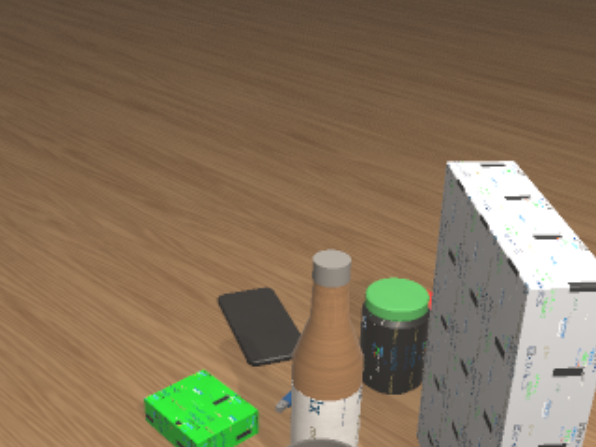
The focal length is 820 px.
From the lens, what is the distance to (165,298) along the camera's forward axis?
102.2cm

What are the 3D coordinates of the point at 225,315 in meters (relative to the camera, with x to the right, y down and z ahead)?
(-0.087, 0.110, 0.979)

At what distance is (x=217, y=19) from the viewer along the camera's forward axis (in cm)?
240.0

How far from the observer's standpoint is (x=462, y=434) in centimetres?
63.8

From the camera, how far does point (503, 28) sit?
7.766 ft

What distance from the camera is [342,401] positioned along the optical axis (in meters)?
0.67

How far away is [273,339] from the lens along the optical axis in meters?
0.93

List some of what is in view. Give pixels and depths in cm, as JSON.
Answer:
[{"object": "box", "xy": [200, 418], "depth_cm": 77.4}, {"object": "bottle", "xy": [327, 358], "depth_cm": 65.3}, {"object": "jar", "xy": [395, 335], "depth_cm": 81.6}, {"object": "phone", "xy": [260, 326], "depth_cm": 95.4}]

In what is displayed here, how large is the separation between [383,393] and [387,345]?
66 mm

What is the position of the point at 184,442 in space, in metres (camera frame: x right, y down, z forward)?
(-0.106, 0.205, 0.761)

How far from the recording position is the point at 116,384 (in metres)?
0.86

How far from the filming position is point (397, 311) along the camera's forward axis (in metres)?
0.81
